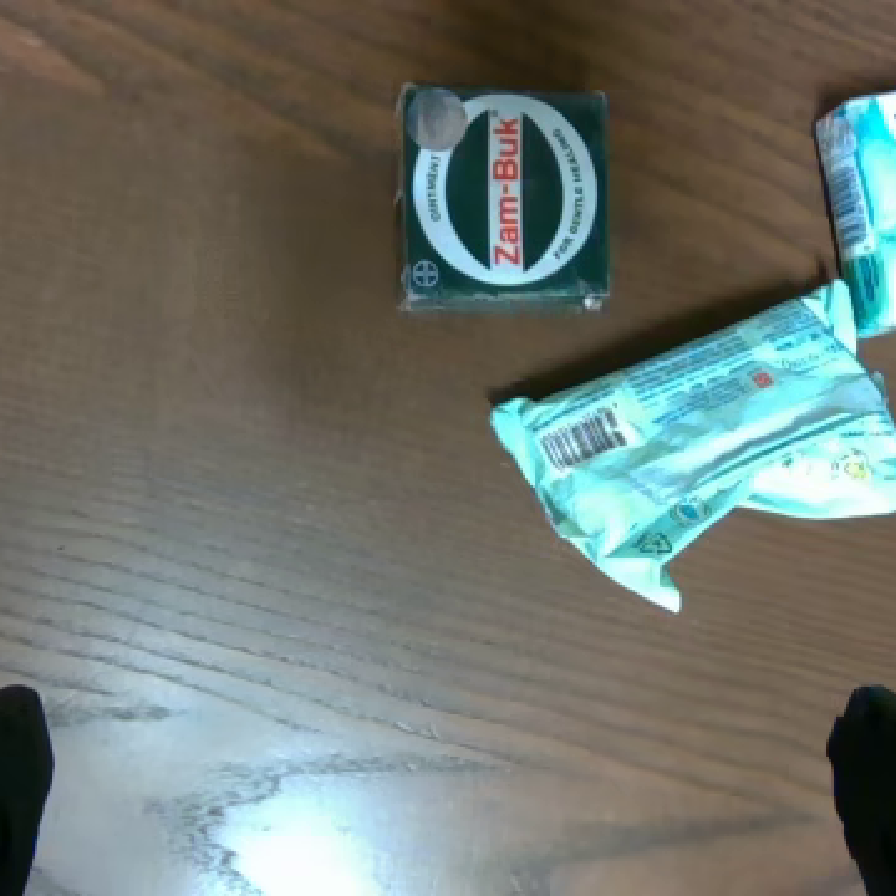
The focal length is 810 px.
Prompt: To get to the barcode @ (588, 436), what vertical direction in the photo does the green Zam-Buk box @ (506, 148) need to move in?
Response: Down.

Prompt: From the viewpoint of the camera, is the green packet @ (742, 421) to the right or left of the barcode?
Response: Right.

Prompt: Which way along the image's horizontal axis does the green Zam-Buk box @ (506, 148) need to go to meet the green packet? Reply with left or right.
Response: Right.

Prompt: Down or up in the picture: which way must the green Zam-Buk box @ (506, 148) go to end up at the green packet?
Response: Down.

